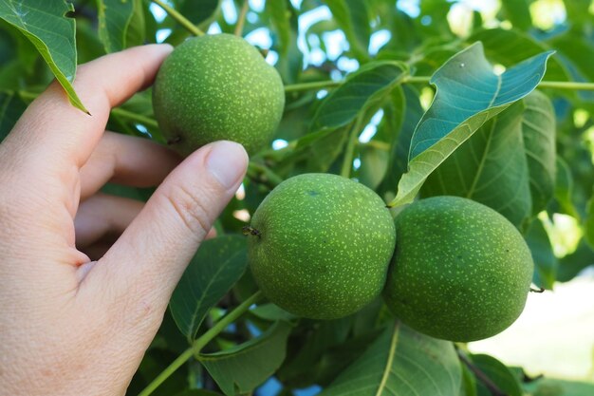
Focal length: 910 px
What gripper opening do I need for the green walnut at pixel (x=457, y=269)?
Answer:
4.4 cm
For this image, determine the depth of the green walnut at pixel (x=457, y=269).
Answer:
27.6 cm
